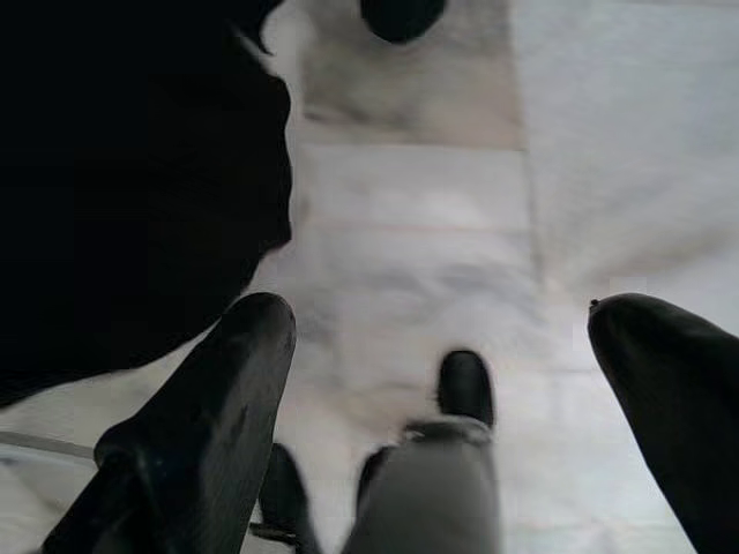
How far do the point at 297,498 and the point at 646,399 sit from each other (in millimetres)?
630

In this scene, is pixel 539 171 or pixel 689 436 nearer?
pixel 689 436

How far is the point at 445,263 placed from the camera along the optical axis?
0.612m

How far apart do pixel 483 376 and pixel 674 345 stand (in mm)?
535

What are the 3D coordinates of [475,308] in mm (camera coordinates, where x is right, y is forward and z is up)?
(138, 604, -47)

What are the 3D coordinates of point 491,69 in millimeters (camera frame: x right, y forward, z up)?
(163, 614, 269)

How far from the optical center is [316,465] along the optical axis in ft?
2.058

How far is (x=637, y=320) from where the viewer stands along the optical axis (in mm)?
86

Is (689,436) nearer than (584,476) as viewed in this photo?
Yes

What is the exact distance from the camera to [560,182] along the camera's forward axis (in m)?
0.595

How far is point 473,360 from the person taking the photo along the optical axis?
0.590 meters

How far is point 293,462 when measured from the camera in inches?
24.89

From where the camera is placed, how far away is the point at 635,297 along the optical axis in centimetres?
9.3

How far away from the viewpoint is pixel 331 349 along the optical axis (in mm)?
630

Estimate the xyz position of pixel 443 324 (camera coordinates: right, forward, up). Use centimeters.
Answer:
(9.8, 60.9, -6.8)

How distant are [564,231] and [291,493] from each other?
0.500 metres

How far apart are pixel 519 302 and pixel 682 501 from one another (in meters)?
0.537

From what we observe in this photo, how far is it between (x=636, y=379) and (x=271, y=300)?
0.238ft

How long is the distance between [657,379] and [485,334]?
534mm

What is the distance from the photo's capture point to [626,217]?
582 millimetres

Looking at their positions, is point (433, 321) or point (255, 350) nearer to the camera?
point (255, 350)
